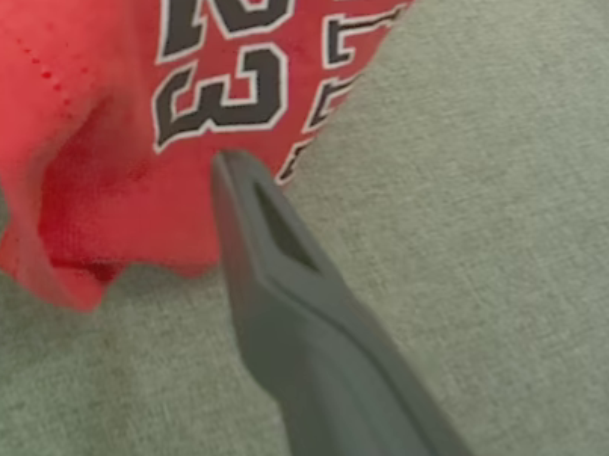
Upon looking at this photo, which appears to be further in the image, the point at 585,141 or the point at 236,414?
the point at 585,141

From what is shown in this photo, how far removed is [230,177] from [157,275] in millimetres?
50

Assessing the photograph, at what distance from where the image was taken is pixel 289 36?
5.16 inches

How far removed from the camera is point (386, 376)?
0.256ft

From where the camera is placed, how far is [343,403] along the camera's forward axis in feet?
0.249

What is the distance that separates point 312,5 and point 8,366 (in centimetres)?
8.2

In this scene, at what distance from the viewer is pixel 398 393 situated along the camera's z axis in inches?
3.01

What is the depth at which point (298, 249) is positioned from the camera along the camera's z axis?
92mm

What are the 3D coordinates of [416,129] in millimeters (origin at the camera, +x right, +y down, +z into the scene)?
(27, -26, 203)

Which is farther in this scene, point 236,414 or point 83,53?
point 236,414

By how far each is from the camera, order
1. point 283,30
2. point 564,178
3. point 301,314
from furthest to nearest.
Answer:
point 564,178, point 283,30, point 301,314

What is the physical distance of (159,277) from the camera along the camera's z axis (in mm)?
145

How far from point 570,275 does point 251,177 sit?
120mm

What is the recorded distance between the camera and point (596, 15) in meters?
0.277

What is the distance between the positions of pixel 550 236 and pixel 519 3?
9.3 cm

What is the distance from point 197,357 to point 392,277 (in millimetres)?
51

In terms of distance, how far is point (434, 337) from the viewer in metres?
0.172

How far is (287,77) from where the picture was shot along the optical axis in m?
0.137

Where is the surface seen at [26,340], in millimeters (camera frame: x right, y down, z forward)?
(-48, 21, 125)

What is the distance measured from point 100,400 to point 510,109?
0.477 ft

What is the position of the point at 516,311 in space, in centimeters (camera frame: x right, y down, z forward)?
(4.4, 1.8, 18.6)

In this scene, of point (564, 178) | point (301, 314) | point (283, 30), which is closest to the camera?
point (301, 314)

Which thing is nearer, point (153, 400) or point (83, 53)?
point (83, 53)
